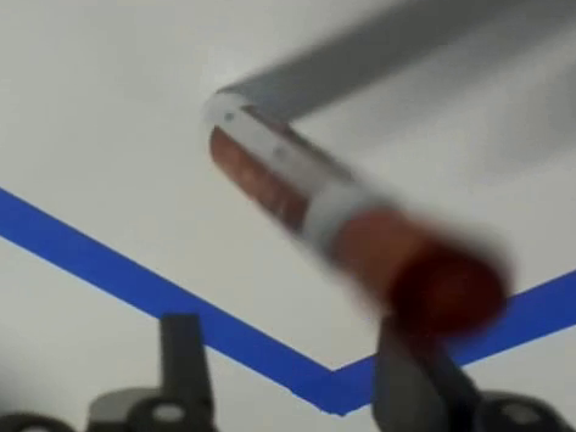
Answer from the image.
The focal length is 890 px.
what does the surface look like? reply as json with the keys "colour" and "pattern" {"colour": "white", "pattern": "plain"}
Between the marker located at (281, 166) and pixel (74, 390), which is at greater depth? Pixel (74, 390).
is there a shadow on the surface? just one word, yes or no yes
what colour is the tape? bright blue
